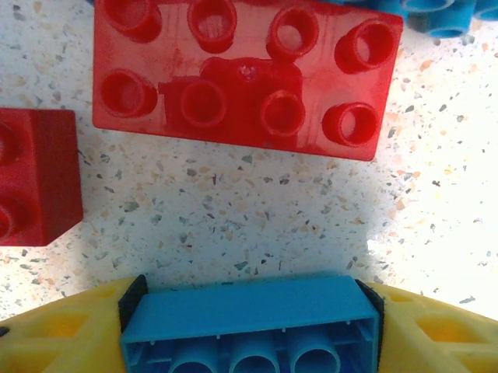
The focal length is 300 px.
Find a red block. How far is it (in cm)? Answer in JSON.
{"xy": [40, 188], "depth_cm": 6.8}
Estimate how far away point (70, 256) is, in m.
0.090
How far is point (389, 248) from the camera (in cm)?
9.7
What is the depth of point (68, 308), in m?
0.071
